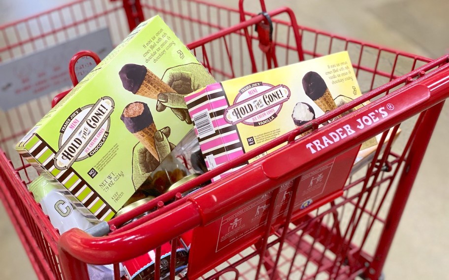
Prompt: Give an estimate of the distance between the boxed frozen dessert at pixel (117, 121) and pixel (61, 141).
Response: 5.6 centimeters.

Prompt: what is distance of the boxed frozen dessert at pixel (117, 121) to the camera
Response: 60.1 centimeters.

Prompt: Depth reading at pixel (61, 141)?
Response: 57.4 centimeters.

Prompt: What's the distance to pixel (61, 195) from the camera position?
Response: 60.5 centimeters.

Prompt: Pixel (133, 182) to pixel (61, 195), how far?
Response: 6.8 centimeters.

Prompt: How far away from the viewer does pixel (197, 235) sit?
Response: 53.3 centimeters.

